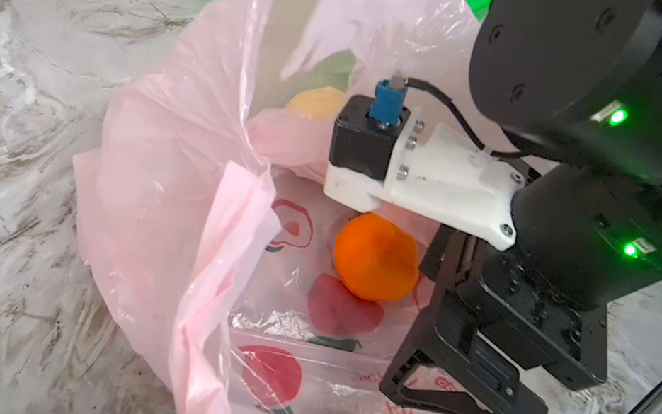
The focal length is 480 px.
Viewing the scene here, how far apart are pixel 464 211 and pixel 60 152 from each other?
1.075ft

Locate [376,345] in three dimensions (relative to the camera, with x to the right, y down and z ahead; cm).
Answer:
(2.8, 9.4, 36.4)

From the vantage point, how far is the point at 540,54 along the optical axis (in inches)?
6.20

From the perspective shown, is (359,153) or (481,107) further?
(359,153)

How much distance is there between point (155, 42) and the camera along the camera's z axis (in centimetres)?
47.9

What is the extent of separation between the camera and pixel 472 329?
0.229m

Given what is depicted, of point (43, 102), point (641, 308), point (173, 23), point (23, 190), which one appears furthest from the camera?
point (173, 23)

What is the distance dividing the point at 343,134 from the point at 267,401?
0.591ft

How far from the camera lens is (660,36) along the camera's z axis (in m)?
0.139

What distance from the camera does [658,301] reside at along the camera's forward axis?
45.8cm

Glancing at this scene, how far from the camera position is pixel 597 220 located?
0.213 meters

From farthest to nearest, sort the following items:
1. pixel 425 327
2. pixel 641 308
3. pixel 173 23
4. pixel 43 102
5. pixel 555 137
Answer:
1. pixel 173 23
2. pixel 641 308
3. pixel 43 102
4. pixel 425 327
5. pixel 555 137

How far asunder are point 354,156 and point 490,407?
0.117 m

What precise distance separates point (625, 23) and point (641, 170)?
48 mm

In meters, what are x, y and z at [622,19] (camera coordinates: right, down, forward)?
(0.069, -0.044, 0.139)

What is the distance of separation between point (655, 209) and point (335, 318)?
0.212 m

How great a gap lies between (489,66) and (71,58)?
1.375ft

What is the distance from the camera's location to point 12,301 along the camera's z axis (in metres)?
0.300

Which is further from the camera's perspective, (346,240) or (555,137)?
(346,240)

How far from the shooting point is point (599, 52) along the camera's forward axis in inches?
5.60

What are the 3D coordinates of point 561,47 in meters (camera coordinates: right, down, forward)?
(0.061, -0.042, 0.152)

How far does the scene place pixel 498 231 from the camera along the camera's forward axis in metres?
0.229
